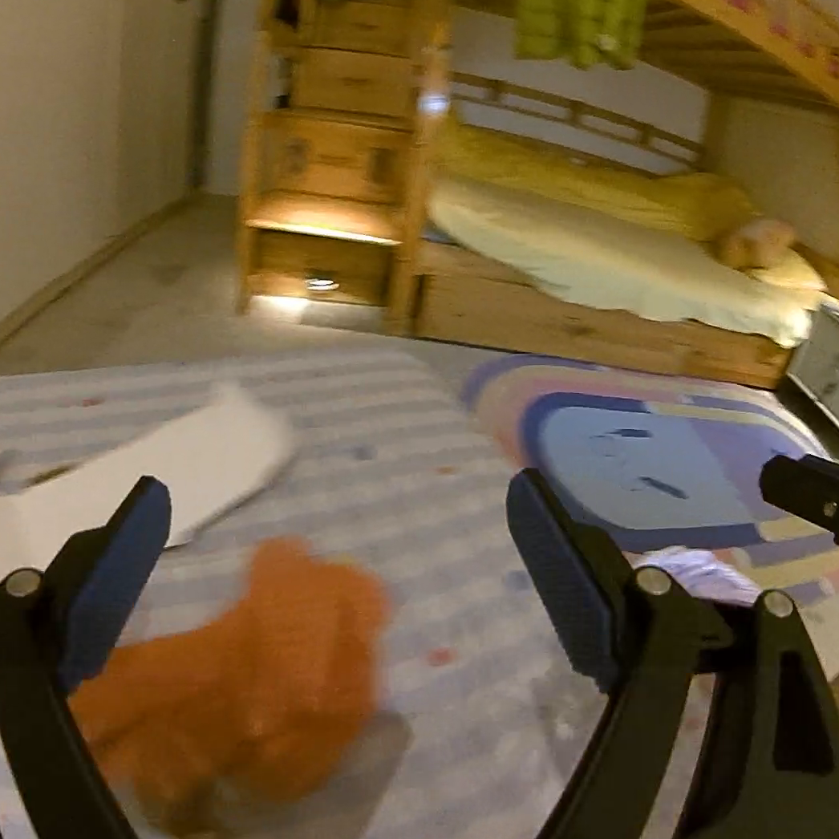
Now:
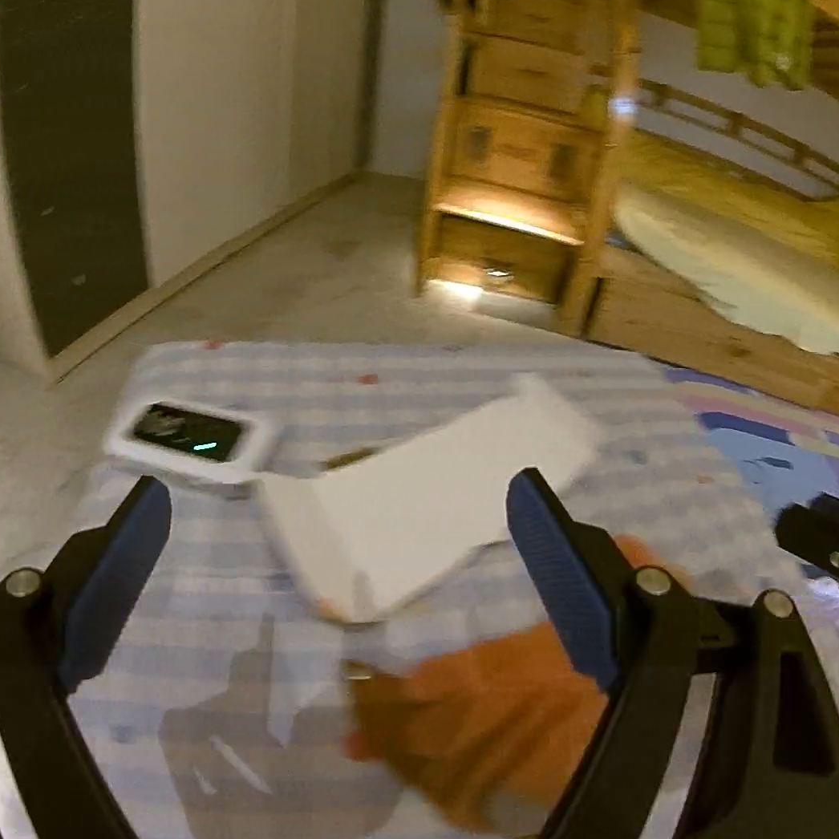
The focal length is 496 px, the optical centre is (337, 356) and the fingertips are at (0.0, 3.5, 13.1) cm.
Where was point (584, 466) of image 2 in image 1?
[272, 469]
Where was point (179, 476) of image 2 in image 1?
out of view
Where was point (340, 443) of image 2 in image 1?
[49, 462]
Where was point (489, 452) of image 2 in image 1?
[177, 461]
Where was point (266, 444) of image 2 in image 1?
out of view
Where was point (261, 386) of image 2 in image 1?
[2, 416]
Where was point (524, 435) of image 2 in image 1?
[213, 443]
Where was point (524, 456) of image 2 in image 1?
[204, 464]
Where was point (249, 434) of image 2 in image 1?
out of view
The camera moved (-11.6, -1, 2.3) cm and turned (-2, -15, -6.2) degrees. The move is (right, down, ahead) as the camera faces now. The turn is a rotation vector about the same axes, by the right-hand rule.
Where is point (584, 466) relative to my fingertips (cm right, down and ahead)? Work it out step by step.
Same point in image 1: (272, 469)
Lens distortion: too large to triangulate
Depth ≈ 27.7 cm
Right of the camera ≈ 15.4 cm
Down from the camera ≈ 6.9 cm
Offset = (right, down, depth) - fingertips = (15.4, 6.9, 27.7) - (0.0, 3.5, 13.1) = (15.4, 3.4, 14.6) cm
Between the fingers? no
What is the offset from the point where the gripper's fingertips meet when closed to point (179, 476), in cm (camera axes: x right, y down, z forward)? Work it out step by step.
Same point in image 1: out of view, so can't triangulate
Depth ≈ 25.2 cm
Right of the camera ≈ -8.5 cm
Down from the camera ≈ 6.4 cm
Offset = (right, down, depth) - fingertips = (-8.5, 6.4, 25.2) - (0.0, 3.5, 13.1) = (-8.5, 2.9, 12.1) cm
Between the fingers? no
